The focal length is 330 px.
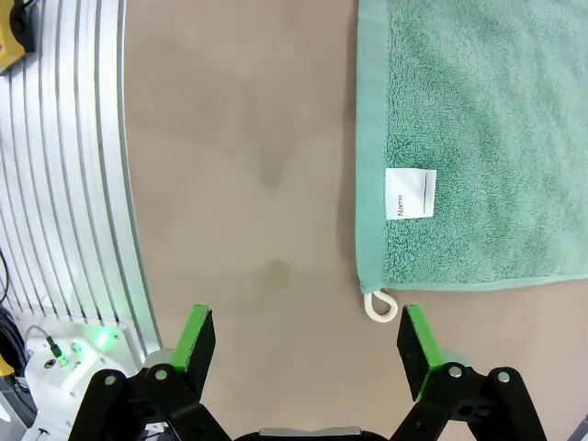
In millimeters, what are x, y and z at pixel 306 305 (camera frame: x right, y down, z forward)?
(8, 53, 224)

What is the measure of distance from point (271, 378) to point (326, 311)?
0.078 meters

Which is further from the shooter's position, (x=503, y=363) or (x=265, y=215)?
(x=503, y=363)

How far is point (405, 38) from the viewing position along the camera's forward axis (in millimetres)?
161

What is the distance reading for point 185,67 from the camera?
0.551 ft

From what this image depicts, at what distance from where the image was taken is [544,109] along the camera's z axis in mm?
172

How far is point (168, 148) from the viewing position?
185 mm

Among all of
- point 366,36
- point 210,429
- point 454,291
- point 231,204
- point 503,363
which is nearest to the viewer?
point 210,429

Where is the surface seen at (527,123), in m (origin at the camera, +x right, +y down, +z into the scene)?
(0.155, -0.070, 0.176)

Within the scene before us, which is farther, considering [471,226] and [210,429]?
[471,226]

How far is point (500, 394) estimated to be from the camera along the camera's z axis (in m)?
0.076

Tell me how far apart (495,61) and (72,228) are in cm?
46.1

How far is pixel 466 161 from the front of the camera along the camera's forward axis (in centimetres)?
18.7

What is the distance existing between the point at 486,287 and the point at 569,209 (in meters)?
0.095

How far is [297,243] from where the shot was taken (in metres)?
0.207

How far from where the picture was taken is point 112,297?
1.271 ft

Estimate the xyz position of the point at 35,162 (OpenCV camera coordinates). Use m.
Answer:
(-0.328, -0.083, 0.324)

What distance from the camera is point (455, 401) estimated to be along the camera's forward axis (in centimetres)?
8.1

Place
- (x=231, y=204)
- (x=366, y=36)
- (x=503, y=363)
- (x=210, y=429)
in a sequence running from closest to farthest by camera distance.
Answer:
(x=210, y=429) < (x=366, y=36) < (x=231, y=204) < (x=503, y=363)

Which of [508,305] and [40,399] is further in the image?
[40,399]

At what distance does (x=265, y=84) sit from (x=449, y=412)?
17.4 centimetres

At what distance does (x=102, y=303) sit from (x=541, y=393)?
1.870 ft

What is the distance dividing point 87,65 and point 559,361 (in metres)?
0.613
